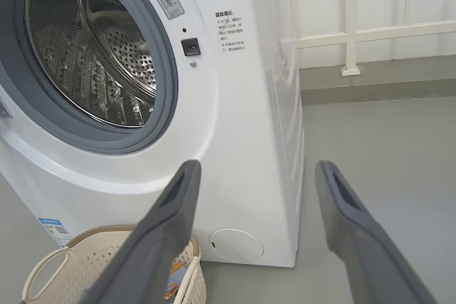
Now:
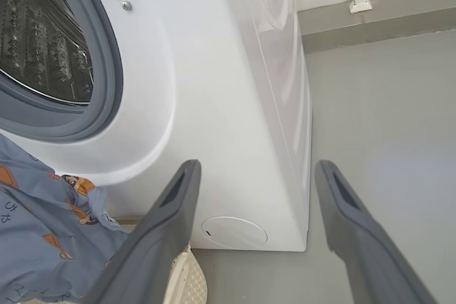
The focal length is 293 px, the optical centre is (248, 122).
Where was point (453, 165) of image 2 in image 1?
[419, 208]
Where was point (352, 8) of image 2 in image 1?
[343, 72]
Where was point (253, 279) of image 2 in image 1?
[247, 291]
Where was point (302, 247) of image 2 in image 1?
[291, 263]
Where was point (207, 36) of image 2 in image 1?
[246, 89]
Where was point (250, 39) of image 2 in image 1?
[273, 94]
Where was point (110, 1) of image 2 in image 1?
[182, 59]
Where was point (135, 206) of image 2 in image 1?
hidden
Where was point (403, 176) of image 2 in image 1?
[378, 214]
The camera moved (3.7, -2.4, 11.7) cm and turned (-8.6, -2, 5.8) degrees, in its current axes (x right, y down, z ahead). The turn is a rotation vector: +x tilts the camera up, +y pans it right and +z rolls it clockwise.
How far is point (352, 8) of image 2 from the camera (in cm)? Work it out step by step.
In image 1: (343, 72)
Lens distortion: small
Corrected for the turn = (343, 72) rotated by (8.6, 2, -5.8) degrees = (350, 14)
Shift in y = 14 - 8 = 6 px, too small to triangulate
Estimated depth: about 96.8 cm
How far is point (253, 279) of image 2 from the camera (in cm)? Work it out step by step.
In image 1: (247, 291)
Lens distortion: small
Corrected for the turn = (247, 291) rotated by (8.6, 2, -5.8) degrees = (271, 236)
Shift in y = 236 - 279 = -43 px
Pixels from centre = 236 - 122 = 114 px
Depth = (focal length * move down - pixels from centre * move ahead) / shift = (293 * (-2.4) - 114 * 11.7) / (-43) = (-703.2 - 1333.8) / (-43) = -2037 / (-43) = 47.4 cm
